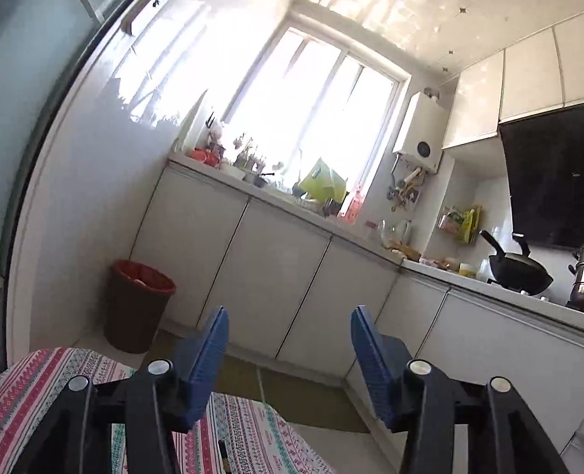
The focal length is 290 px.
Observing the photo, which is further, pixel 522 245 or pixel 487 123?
pixel 487 123

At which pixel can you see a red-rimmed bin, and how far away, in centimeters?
[139,305], 88.0 centimeters

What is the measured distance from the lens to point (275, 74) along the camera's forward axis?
1.817m

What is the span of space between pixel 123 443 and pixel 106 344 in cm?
72.0

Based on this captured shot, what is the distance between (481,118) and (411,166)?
652 mm

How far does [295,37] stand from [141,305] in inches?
82.63

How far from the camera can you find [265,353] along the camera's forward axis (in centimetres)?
128.0

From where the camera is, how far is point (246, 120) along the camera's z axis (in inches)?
70.87

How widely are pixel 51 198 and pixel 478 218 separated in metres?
1.969

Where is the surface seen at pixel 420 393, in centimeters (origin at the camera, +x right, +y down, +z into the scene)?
(3.6, 4.4, 6.5)

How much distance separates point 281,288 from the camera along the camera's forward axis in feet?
4.113

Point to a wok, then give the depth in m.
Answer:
[518,270], 0.857 m

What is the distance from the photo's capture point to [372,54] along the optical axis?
1.854 metres

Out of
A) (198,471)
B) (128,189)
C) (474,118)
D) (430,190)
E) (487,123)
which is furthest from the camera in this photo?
(430,190)

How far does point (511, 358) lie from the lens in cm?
58.6

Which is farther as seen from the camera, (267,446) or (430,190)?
(430,190)

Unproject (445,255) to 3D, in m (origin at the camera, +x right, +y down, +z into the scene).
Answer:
(0.983, 0.118, 1.644)

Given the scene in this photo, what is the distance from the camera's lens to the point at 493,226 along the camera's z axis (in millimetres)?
1424

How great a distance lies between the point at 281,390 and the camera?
1.157 metres

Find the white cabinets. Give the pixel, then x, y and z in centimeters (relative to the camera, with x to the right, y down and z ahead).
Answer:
[273, 282], at (-8.2, 19.9, 124.5)
